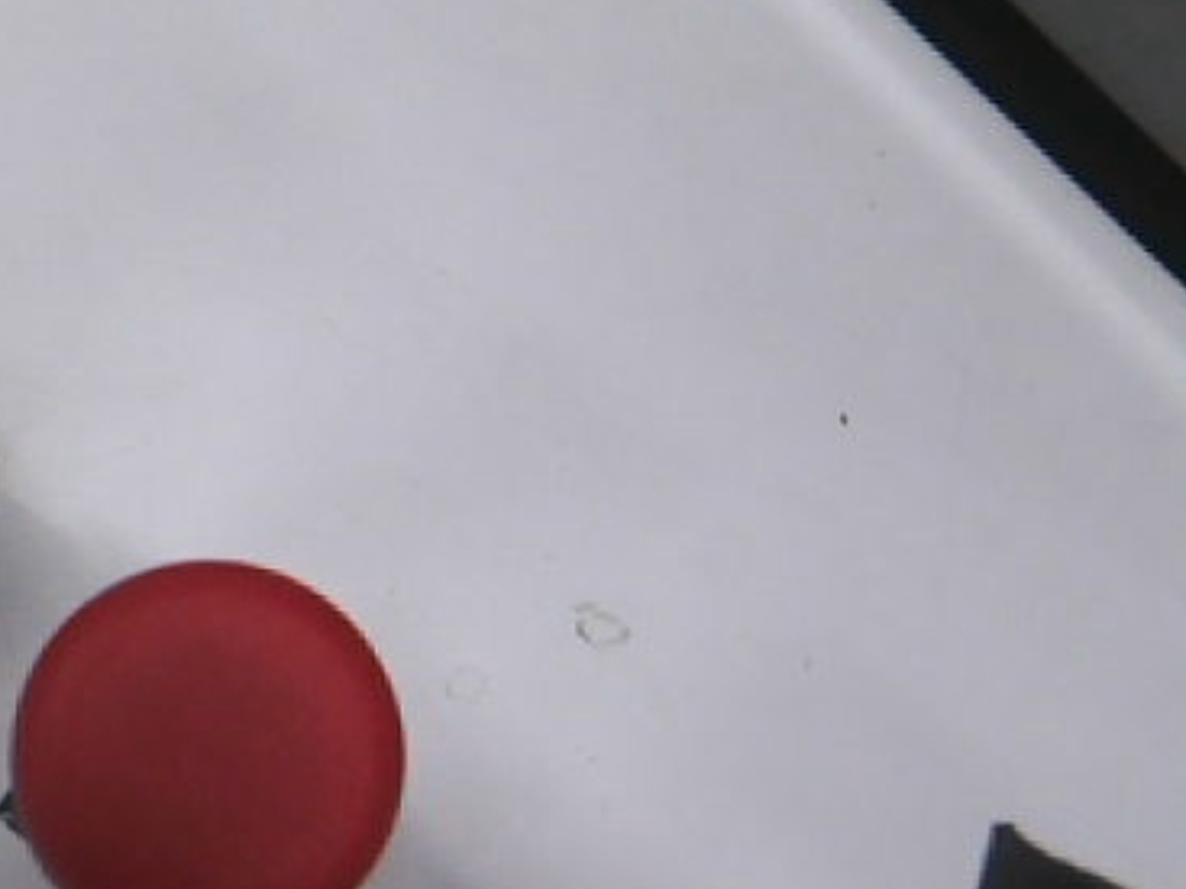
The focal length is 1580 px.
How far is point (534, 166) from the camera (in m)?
0.254
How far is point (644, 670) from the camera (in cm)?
24.6
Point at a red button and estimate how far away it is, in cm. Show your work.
Location: (205, 719)
Edges: (14, 759), (402, 759)
Size in pixels = 402 - 14 = 388 px
Real size: about 3.8 cm
Depth = focal length * real size / size in pixels = 1580 * 3.8 / 388 = 15.5 cm
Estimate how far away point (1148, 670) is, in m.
0.268
